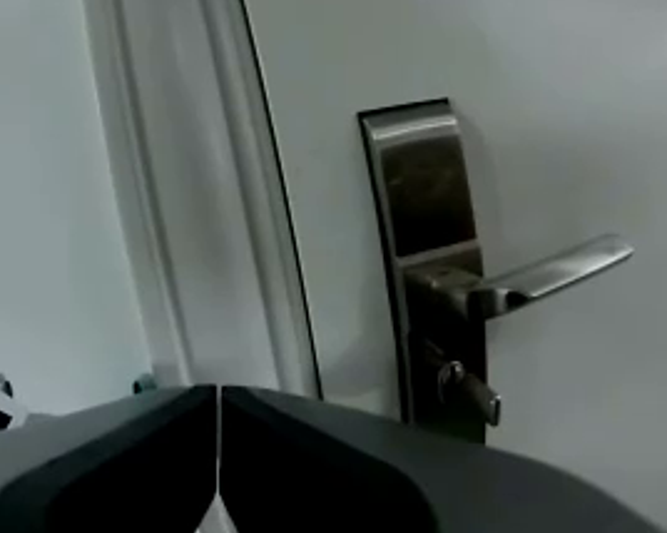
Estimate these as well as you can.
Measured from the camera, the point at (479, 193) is eleven inches away.
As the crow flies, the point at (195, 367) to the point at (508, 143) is eleven inches.
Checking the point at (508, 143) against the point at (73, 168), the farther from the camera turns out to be the point at (508, 143).
